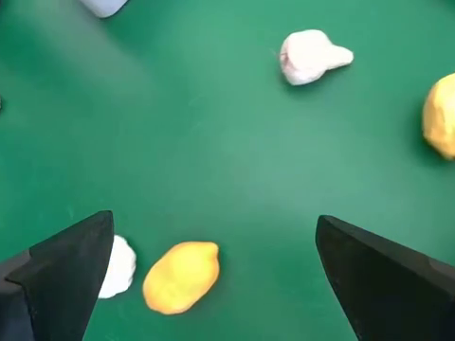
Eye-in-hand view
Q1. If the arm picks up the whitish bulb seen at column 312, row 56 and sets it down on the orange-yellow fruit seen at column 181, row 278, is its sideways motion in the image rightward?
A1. no

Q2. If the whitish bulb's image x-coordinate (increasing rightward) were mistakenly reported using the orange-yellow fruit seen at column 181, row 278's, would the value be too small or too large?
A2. too small

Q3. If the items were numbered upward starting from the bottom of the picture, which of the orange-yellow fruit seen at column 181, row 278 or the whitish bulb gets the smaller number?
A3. the orange-yellow fruit

